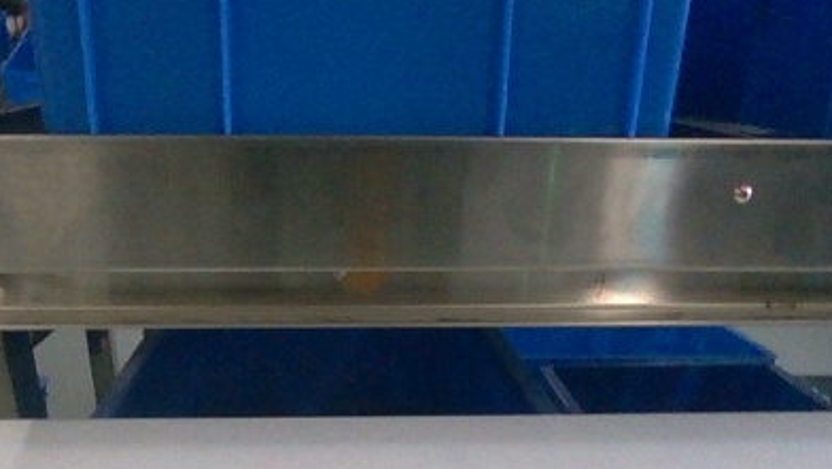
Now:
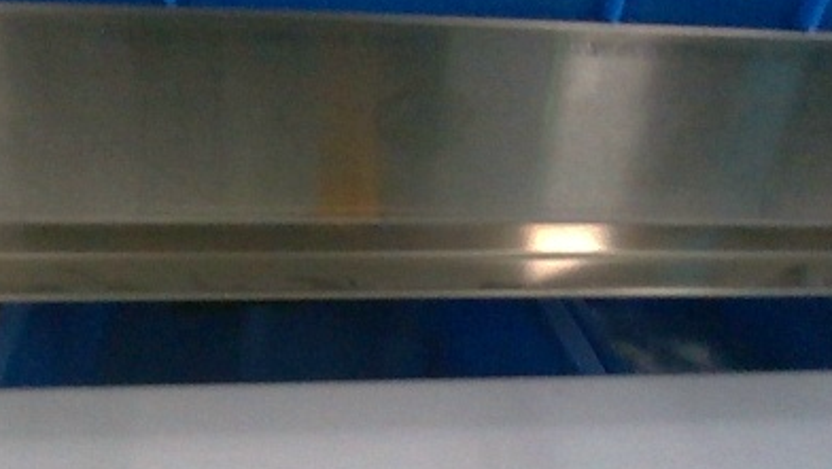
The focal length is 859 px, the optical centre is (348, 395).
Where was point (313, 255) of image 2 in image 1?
[333, 295]
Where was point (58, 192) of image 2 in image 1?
[163, 247]
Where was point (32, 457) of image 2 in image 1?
[131, 453]
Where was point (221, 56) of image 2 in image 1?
[269, 155]
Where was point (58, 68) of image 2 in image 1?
[169, 166]
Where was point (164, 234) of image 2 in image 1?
[231, 280]
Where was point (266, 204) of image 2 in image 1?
[299, 255]
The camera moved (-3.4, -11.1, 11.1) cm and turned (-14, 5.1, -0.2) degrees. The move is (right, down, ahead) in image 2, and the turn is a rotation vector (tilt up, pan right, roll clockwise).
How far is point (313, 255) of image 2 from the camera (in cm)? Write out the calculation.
Match in image 1: (333, 295)
Lens distortion: small
With the camera's turn undone = (333, 295) rotated by (14, -5.1, 0.2) degrees = (253, 70)
Parallax in y = 70 - 255 = -185 px
Pixels from centre = 70 - 395 = -325 px
Depth = (focal length * move down - pixels from centre * move ahead) / parallax = (859 * (-11.1) - (-325) * 11.1) / (-185) = (-9534.9 - (-3607.5)) / (-185) = -5927.4 / (-185) = 32.0 cm
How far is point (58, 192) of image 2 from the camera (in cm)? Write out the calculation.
Match in image 1: (163, 247)
Lens distortion: small
With the camera's turn undone = (163, 247) rotated by (14, -5.1, 0.2) degrees = (64, 9)
Parallax in y = 9 - 192 = -183 px
Pixels from centre = 9 - 395 = -386 px
Depth = (focal length * move down - pixels from centre * move ahead) / parallax = (859 * (-11.1) - (-386) * 11.1) / (-183) = (-9534.9 - (-4284.6)) / (-183) = -5250.3 / (-183) = 28.7 cm
